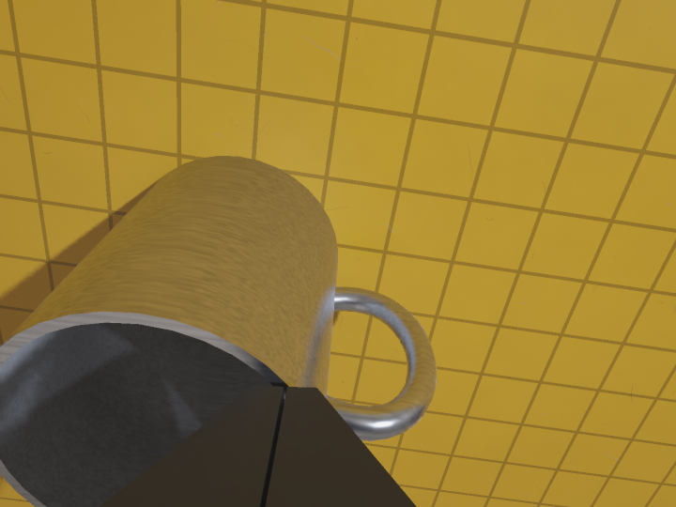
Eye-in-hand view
depth at the point at (x=607, y=342) (centimetres):
24.5
depth at the mug at pixel (x=209, y=283) (centimetres):
13.1
depth at the point at (x=592, y=222) (centimetres):
21.6
